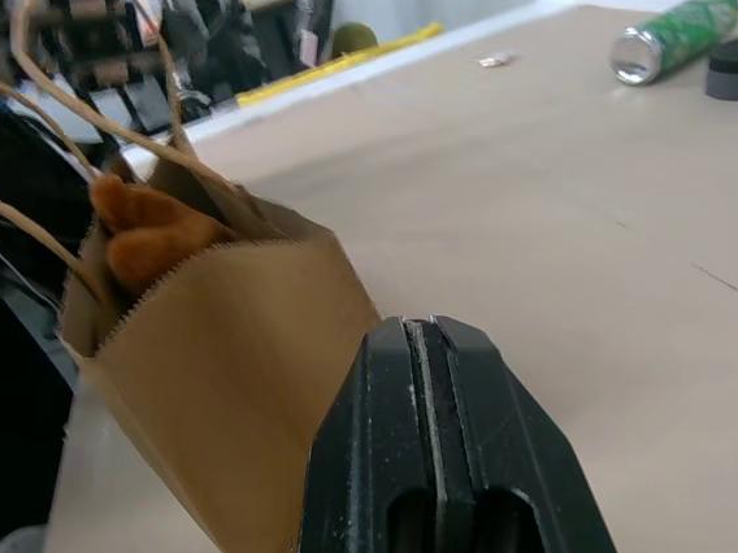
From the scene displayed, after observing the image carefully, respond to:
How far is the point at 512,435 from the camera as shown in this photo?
0.206ft

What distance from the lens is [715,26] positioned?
1.679 ft

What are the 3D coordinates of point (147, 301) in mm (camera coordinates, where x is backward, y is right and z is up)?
(-144, -62, -7)

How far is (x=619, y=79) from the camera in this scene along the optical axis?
1.702 feet

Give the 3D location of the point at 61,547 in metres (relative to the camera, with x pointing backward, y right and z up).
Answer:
(-0.263, -0.160, -0.141)

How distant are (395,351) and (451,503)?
2.4 centimetres

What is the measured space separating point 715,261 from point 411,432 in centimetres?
30.2

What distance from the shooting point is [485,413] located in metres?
0.07

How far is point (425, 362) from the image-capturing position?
73 millimetres

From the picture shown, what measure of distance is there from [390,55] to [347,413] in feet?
3.08

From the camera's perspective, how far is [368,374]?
70mm

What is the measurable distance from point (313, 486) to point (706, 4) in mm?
643

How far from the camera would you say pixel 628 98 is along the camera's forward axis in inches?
18.92

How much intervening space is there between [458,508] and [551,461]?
0.045ft

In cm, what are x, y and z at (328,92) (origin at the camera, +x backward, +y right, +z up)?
(-81.9, -6.5, 29.3)

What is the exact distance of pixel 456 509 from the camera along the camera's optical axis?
5.6cm

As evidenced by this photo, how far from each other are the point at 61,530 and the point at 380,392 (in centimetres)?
29.1

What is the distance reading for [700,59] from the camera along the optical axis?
0.51m
